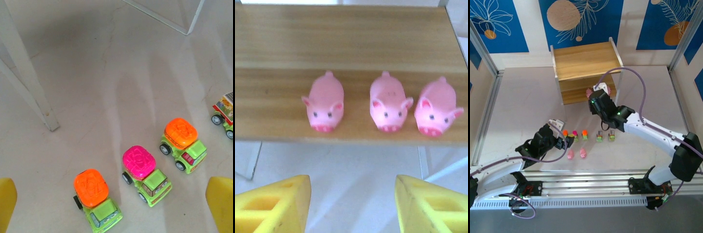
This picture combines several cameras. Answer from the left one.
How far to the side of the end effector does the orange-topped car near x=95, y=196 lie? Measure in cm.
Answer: Left: 1.2cm.
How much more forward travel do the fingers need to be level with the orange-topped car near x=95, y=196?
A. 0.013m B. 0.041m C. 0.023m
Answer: B
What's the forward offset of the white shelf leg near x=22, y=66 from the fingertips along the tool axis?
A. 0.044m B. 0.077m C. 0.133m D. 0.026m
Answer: B
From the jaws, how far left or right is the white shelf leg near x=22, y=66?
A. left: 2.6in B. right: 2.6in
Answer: A
